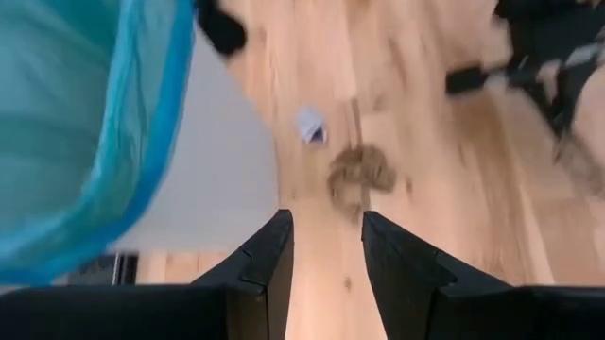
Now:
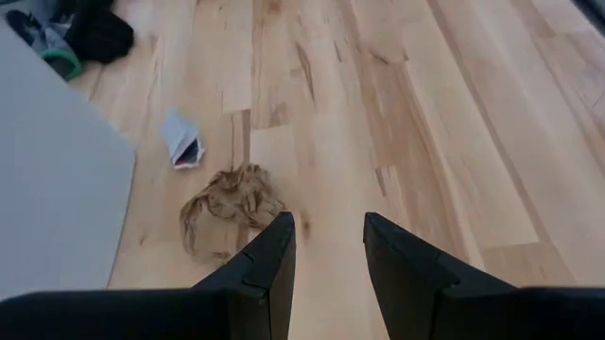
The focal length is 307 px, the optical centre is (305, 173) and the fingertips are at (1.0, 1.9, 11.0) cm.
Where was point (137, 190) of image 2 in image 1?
[281, 163]
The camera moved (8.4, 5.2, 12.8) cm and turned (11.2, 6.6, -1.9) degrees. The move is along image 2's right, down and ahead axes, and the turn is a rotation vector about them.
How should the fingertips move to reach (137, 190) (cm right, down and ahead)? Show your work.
Match in image 1: (281, 163)
Lens distortion: small
Without the rotation = (281, 163) rotated by (-11.2, -6.6, 1.9) degrees = (244, 222)
Parallax in x = 244 − 137 = 107 px
Pixels from centre = 244 − 305 = -61 px
Depth = (focal length × move right − pixels from centre × move ahead) ÷ parallax = (307 × 8.4 − (-61) × 12.8) ÷ 107 = (2578.8 − (-780.8)) ÷ 107 = 3359.6 ÷ 107 = 31.4 cm
Right of the camera = (x − centre x) × depth ÷ focal length = (137 − 305) × 31.4 ÷ 307 = -17.2 cm
Down from the camera = (y − centre y) × depth ÷ focal length = (190 − 173) × 31.4 ÷ 307 = 1.7 cm
From the fingertips = (right, down, depth) − fingertips = (-17.2, 1.7, 31.4) − (1.0, 1.9, 11.0) = (-18.2, -0.2, 20.4) cm
Would closing now pinch that exact spot? no
